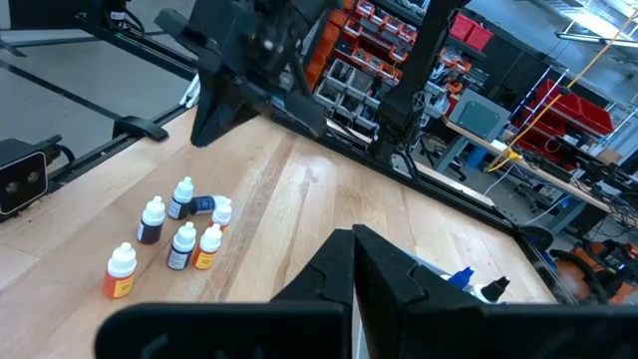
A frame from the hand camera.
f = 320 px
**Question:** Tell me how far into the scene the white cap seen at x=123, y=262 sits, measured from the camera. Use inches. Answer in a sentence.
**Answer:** The range from the camera to the white cap seen at x=123, y=262 is 9.0 in.

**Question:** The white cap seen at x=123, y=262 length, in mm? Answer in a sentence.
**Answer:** The longest visible dimension of the white cap seen at x=123, y=262 is 25 mm.

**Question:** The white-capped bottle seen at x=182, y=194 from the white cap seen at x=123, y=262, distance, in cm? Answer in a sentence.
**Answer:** Between the white-capped bottle seen at x=182, y=194 and the white cap seen at x=123, y=262, the distance is 10.1 cm.

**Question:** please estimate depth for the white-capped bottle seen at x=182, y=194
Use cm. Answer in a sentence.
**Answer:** The range from the camera to the white-capped bottle seen at x=182, y=194 is 31.8 cm.

